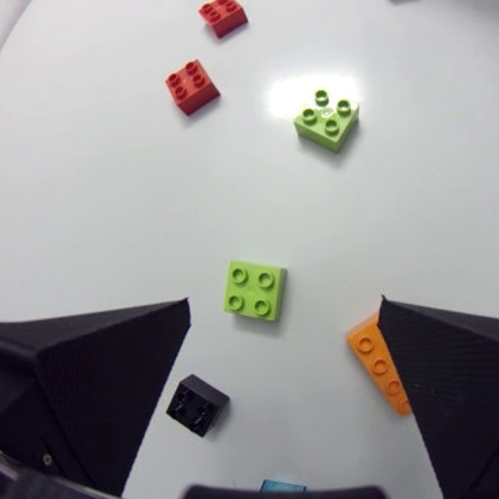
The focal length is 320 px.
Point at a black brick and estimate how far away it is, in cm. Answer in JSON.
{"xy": [194, 406], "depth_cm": 17.5}
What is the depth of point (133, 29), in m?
0.264
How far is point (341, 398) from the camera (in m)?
0.178
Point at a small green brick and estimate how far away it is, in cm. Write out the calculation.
Position in the image: (255, 290)
Edges: (225, 286), (281, 295)
Span in the image = sqrt((281 - 225)^2 + (295 - 286)^2) = 57 px
True span ≈ 3.4 cm
Depth = focal length * true span / span in the image = 320 * 3.4 / 57 = 19.1 cm
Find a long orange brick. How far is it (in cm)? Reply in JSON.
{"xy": [380, 363], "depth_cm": 15.9}
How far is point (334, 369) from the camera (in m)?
0.182
